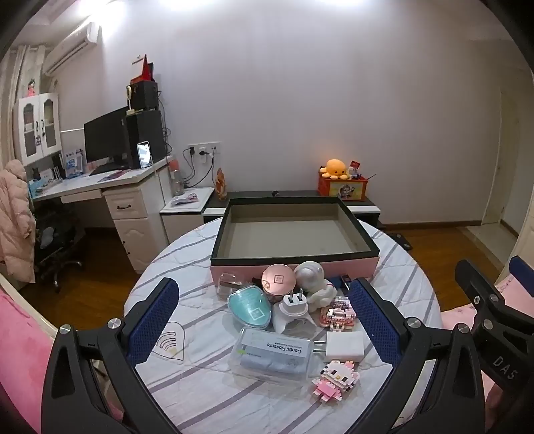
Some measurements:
dental flosser box (x, y): (274, 354)
teal case position in the image: (249, 308)
pixel of the white plug adapter: (295, 303)
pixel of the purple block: Not found.
white charger position in the image: (344, 344)
